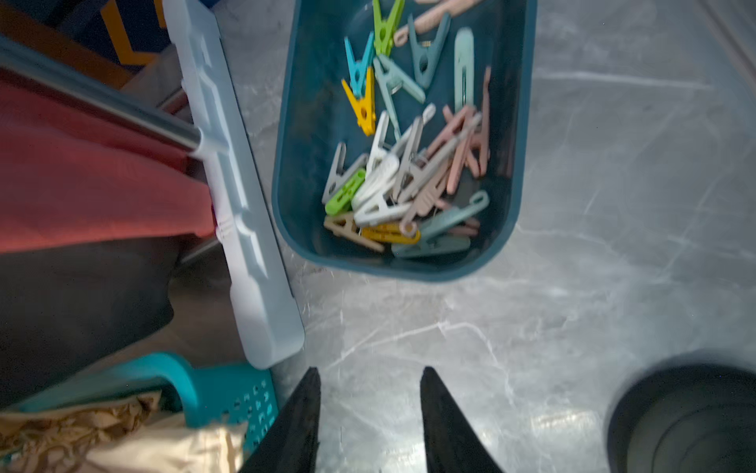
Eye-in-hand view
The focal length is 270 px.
Q1. How far must I push the gripper forward so the fingertips line up with the white clothespin near (340, 176) in millimeters? Number only.
A1. 172

Q2. How far must the end effector move forward until its tips are level with the dark blue tub near (319, 122) in millimeters? Number only.
A2. 187

Q3. how far is the beige clothespin near (340, 224) off the gripper centerline, left or right in millimeters?
A3. 29 left

Q4. How much space is there between your fingertips and the teal basket near (226, 395) in millimeters? Number only.
A4. 156

Q5. Say whether the arm needs to shift left or right to align with the white clothespin near (340, 176).
A5. left

Q6. Where is the dark blue tub near (319, 122) left-right relative to the gripper fingers, and how far in millimeters?
A6. 47 left

